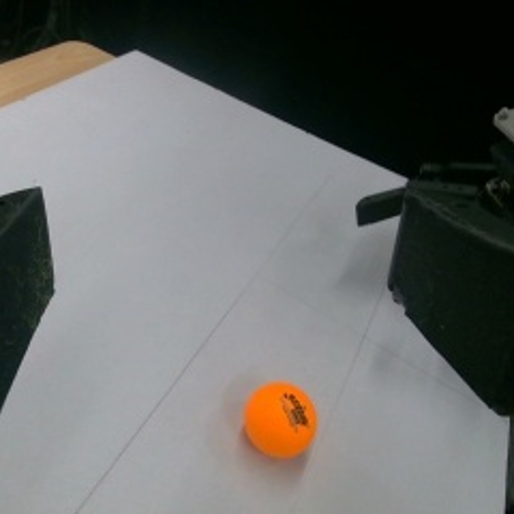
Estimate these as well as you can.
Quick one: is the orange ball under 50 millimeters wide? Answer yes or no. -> yes
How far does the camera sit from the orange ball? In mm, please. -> 244
